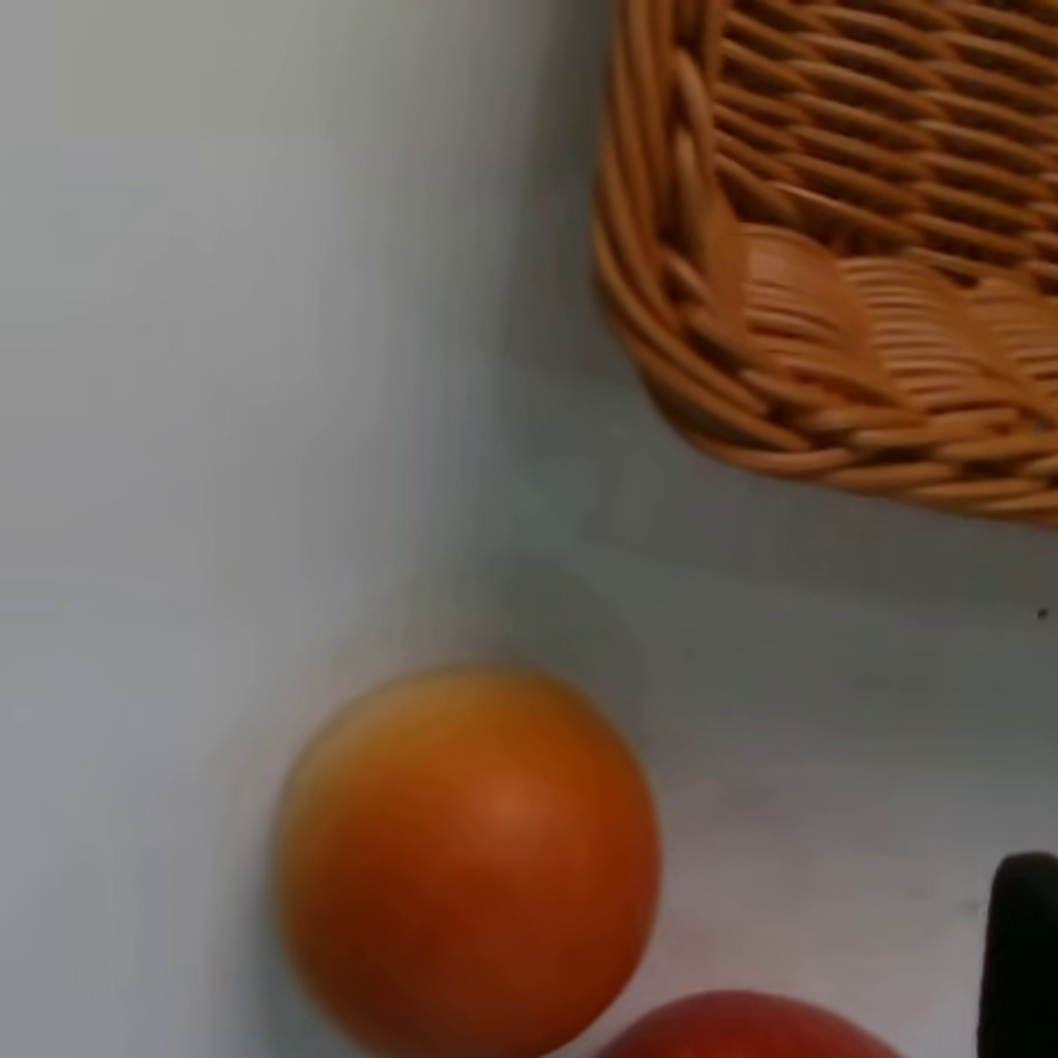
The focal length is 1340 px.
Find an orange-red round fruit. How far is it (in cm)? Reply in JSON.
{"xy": [472, 849], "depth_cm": 20.6}
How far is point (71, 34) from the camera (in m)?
0.211
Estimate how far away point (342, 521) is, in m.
0.239
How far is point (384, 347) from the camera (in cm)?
23.2
